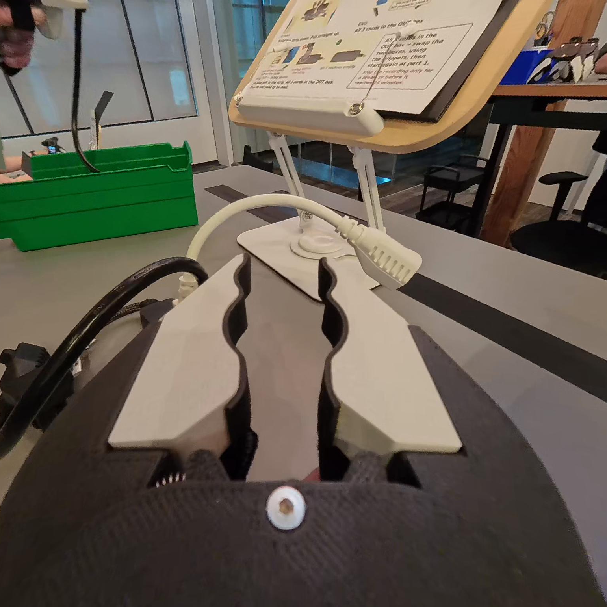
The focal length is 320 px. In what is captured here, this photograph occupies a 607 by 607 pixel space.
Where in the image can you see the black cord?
(76, 76)

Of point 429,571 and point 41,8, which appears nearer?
point 429,571

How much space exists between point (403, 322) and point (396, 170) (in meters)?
4.96

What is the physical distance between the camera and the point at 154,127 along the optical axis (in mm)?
4380

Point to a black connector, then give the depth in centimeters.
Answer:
[23,362], 23.6 centimeters

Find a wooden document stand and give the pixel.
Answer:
(398,125)

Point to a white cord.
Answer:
(246, 205)

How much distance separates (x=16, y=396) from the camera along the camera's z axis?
19.4 centimetres

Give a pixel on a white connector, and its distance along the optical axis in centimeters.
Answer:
(385,264), 22.2 centimeters

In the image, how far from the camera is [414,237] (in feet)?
1.51

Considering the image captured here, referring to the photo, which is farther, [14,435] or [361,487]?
[14,435]

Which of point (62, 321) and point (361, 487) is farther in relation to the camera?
point (62, 321)

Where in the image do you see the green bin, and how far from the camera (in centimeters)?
(91,198), 43.4 centimeters

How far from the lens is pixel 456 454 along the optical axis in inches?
2.56

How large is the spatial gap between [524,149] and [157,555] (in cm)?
279.9

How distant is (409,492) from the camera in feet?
0.18

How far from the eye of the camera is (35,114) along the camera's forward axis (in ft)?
11.73

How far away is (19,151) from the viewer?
359.7 cm

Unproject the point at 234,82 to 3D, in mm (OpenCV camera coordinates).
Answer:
(-1044, -3330, 4562)

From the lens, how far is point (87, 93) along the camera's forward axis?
377.1cm

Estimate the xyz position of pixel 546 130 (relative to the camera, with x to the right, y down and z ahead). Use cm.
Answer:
(153.3, -110.4, 206.2)

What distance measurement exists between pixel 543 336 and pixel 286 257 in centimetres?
27.7

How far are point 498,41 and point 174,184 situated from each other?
41.1 centimetres
